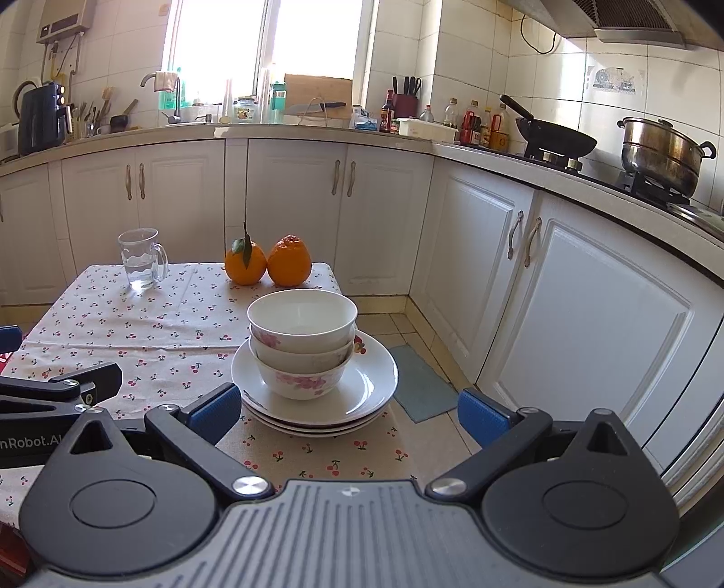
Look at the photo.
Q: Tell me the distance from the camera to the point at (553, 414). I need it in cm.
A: 74.2 cm
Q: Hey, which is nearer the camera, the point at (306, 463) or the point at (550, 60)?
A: the point at (306, 463)
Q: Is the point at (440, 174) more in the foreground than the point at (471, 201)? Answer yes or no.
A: no
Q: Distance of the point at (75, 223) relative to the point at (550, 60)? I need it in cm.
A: 225.9 cm
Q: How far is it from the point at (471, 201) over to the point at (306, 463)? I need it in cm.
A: 103.8 cm
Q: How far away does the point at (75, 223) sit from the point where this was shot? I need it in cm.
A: 105.3 cm
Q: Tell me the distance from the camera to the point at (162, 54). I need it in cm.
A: 114.8 cm
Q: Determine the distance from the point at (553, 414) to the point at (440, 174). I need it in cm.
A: 99.3 cm
